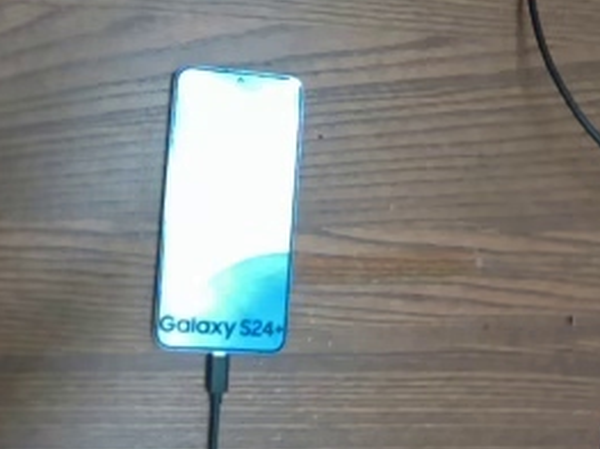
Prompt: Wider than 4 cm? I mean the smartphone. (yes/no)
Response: Yes.

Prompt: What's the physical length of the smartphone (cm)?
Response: Approx. 15.6 cm.

